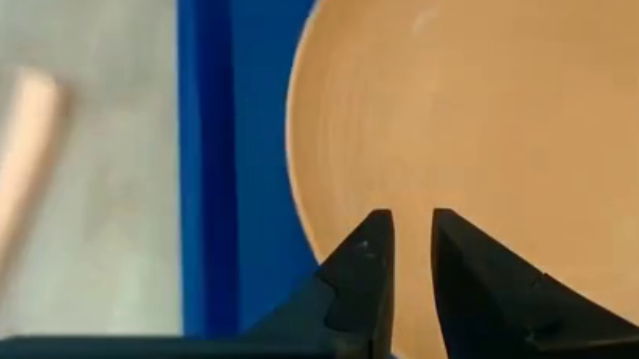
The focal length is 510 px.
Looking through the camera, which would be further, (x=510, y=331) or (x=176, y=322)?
(x=176, y=322)

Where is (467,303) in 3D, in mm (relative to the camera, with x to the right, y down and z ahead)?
(24, 20, 81)

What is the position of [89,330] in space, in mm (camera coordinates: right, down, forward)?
(-104, 69, 244)

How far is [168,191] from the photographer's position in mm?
246

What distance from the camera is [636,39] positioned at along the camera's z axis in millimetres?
235

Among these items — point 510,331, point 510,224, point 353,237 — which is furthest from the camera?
point 510,224

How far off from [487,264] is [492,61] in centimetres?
18.3

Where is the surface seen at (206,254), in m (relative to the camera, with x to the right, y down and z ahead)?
(-0.051, 0.034, 0.237)

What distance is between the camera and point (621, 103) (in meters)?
0.235

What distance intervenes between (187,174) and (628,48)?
0.225m

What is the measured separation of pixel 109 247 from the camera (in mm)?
245

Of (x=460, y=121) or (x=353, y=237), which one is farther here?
(x=460, y=121)

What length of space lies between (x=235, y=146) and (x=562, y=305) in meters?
0.198

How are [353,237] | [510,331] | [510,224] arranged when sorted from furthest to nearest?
[510,224]
[353,237]
[510,331]

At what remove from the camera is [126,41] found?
0.816 ft

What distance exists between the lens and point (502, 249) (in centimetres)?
8.3

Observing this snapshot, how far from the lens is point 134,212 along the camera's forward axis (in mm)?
246

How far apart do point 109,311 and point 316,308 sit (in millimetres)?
207

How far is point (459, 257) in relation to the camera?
0.083 m

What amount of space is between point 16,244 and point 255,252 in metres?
0.110

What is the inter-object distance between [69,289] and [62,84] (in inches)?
3.77

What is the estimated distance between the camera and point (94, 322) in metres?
0.244

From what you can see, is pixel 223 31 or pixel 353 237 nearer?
pixel 353 237
